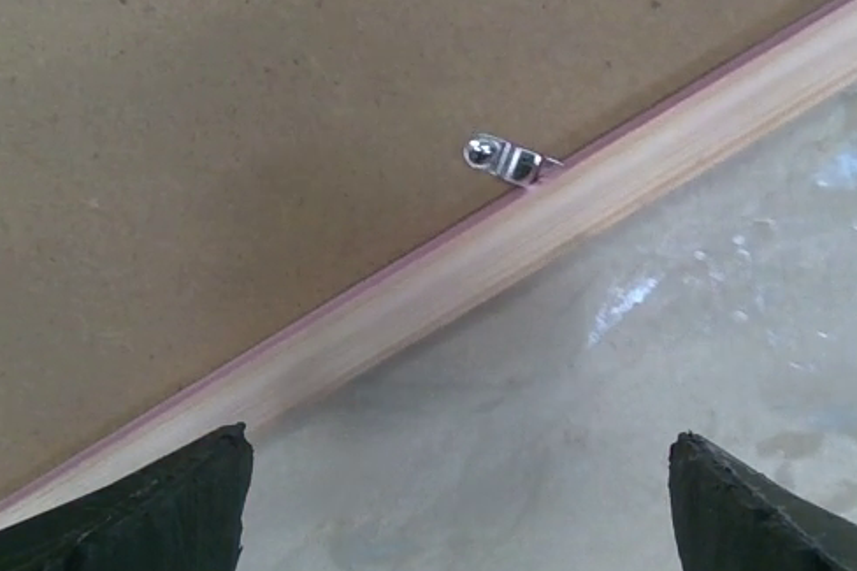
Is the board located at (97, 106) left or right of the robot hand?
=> Relative to my fingers, the board located at (97, 106) is on my left.
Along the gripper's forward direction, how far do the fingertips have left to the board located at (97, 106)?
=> The along-axis distance from the fingertips to the board located at (97, 106) works out to 4.9 cm.
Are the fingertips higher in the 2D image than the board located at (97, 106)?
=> No.
